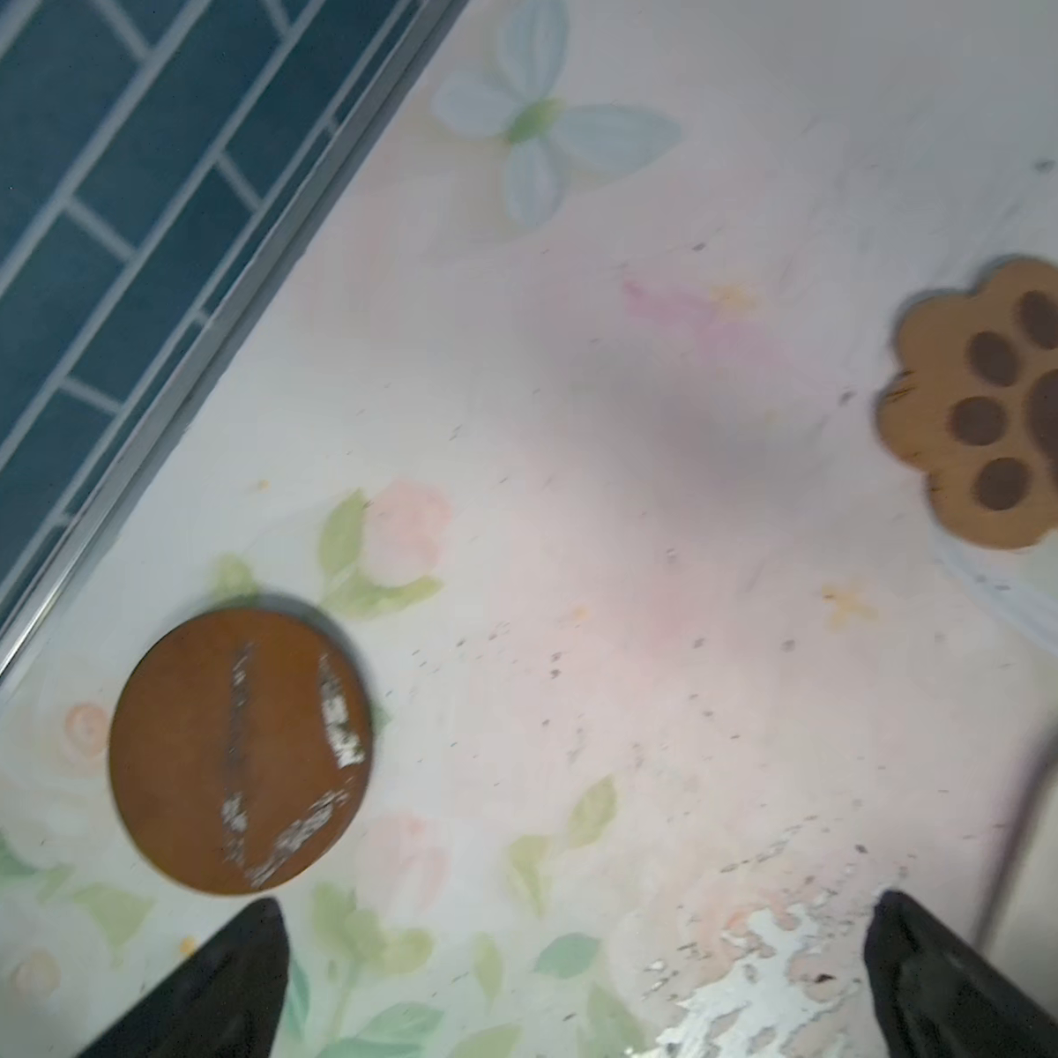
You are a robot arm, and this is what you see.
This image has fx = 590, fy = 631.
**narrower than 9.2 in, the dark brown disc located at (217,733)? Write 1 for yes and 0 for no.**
1

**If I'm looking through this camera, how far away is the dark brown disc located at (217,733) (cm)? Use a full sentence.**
Seen from the camera, the dark brown disc located at (217,733) lies at a depth of 24.6 cm.

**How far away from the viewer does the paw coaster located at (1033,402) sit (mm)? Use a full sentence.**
The paw coaster located at (1033,402) lies at roughly 254 mm from the camera.

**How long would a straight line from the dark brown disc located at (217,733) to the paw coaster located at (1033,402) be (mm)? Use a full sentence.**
Between the dark brown disc located at (217,733) and the paw coaster located at (1033,402), the distance is 368 mm.

